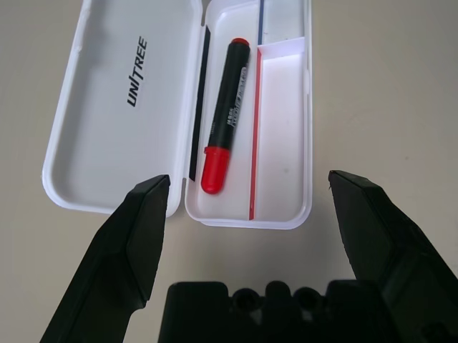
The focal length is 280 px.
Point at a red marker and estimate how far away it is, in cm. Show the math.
Pixel: (231, 88)
Edges: (214, 113), (237, 118)
Size in the image = sqrt((237 - 214)^2 + (118 - 113)^2) = 24 px
Physical size: about 1.8 cm
Depth = focal length * physical size / size in the image = 280 * 1.8 / 24 = 21.0 cm
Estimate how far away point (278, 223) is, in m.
0.189
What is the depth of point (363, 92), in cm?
19.9
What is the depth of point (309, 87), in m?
0.209
